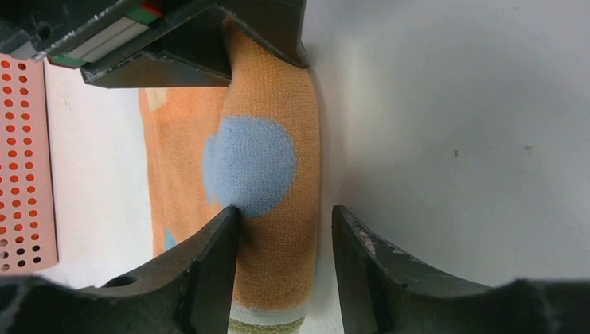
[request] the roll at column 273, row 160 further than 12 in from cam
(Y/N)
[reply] N
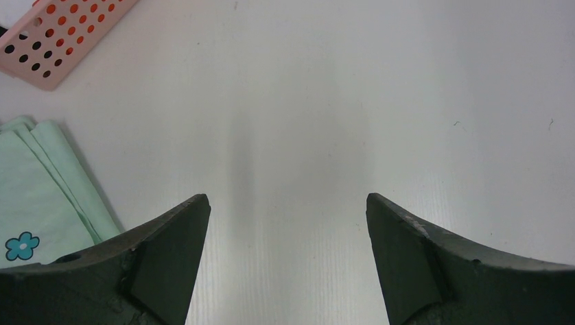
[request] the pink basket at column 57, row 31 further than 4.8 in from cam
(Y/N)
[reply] Y
